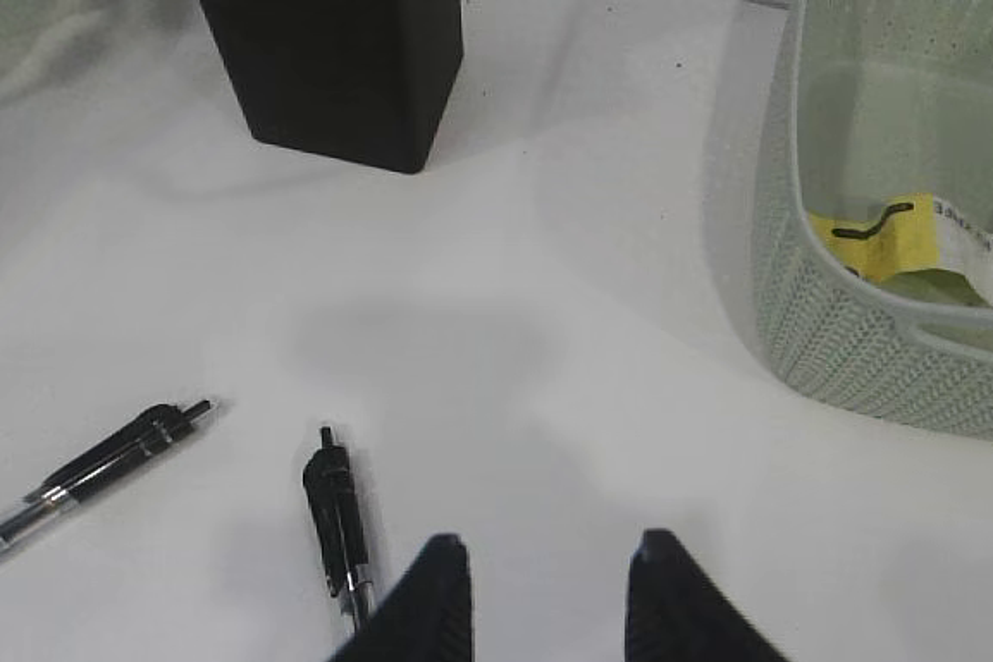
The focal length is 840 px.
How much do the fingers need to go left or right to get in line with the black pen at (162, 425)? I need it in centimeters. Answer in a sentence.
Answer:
Laterally, the black pen at (162, 425) lies away from the gripper tips by 12.8 cm to the left.
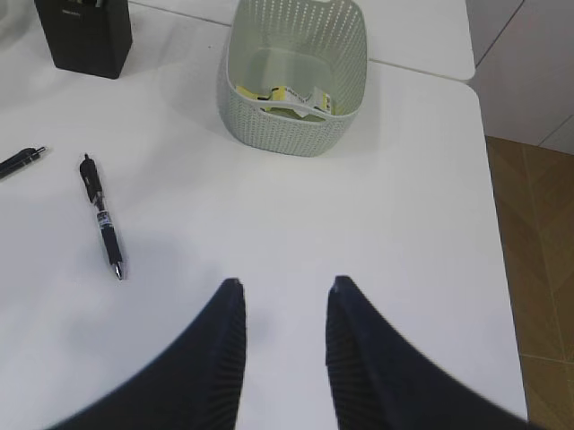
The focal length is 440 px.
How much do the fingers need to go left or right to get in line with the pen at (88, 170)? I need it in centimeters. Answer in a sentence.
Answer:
Laterally, the pen at (88, 170) lies away from the gripper tips by 19.6 cm to the left.
